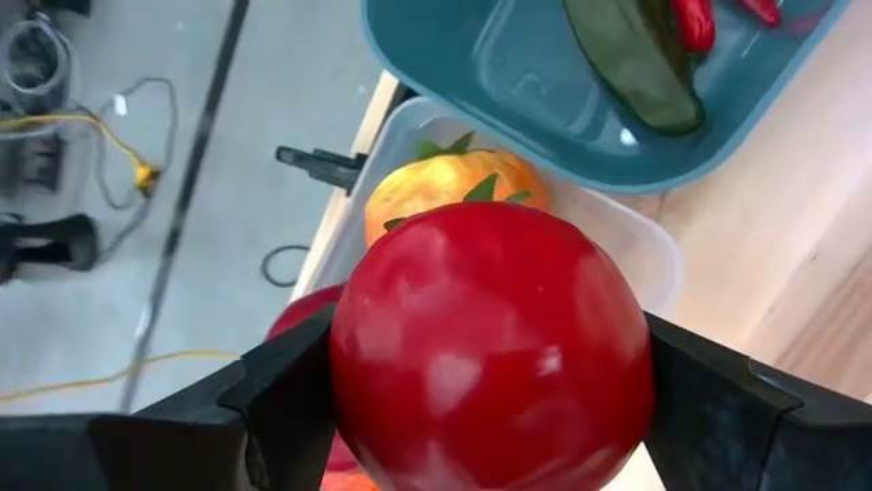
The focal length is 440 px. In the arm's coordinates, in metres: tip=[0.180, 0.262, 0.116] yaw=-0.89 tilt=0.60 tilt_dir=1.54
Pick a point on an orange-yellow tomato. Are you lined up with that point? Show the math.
Orange-yellow tomato: at (457, 184)
Spot straight below the gripper: (481, 327)
Error right in the picture ≈ -0.027 m
Error up in the picture ≈ 0.045 m
Picture right, in the arm's axes = (cos(yaw), sin(yaw)) = (cos(-0.89), sin(-0.89)) = (0.629, -0.777)
Picture up, in the arm's axes = (-sin(yaw), cos(yaw)) = (0.777, 0.629)
Move = error right × picture right + error up × picture up = -0.027 × (0.629, -0.777) + 0.045 × (0.777, 0.629) = (0.018, 0.049) m
Goal = tip + move = (0.180, 0.262) + (0.018, 0.049) = (0.198, 0.311) m
Distance to move = √(0.018² + 0.049²) = 0.052 m
Lined up (within 0.02 m)? 0.052 ≥ 0.02, so no
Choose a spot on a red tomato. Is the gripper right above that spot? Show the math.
Red tomato: at (492, 347)
Spot straight below the gripper: (481, 327)
Error right in the picture ≈ 0.018 m
Error up in the picture ≈ 0.003 m
Picture right, in the arm's axes = (cos(yaw), sin(yaw)) = (cos(-0.89), sin(-0.89)) = (0.629, -0.777)
Picture up, in the arm's axes = (-sin(yaw), cos(yaw)) = (0.777, 0.629)
Move = error right × picture right + error up × picture up = 0.018 × (0.629, -0.777) + 0.003 × (0.777, 0.629) = (0.014, -0.012) m
Goal = tip + move = (0.180, 0.262) + (0.014, -0.012) = (0.194, 0.250) m
Distance to move = √(0.014² + (-0.012)²) = 0.018 m
Lined up (within 0.02 m)? 0.018 < 0.02, so yes
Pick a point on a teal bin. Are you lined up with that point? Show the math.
Teal bin: at (547, 116)
Spot straight below the gripper: (481, 327)
Error right in the picture ≈ -0.010 m, ignoring height (the point only appears right of the landing spot because of the viewpoint)
Error up in the picture ≈ 0.086 m
Picture right, in the arm's axes = (cos(yaw), sin(yaw)) = (cos(-0.89), sin(-0.89)) = (0.629, -0.777)
Picture up, in the arm's axes = (-sin(yaw), cos(yaw)) = (0.777, 0.629)
Move = error right × picture right + error up × picture up = -0.010 × (0.629, -0.777) + 0.086 × (0.777, 0.629) = (0.061, 0.062) m
Goal = tip + move = (0.180, 0.262) + (0.061, 0.062) = (0.241, 0.324) m
Distance to move = √(0.061² + 0.062²) = 0.087 m
Lined up (within 0.02 m)? 0.087 ≥ 0.02, so no
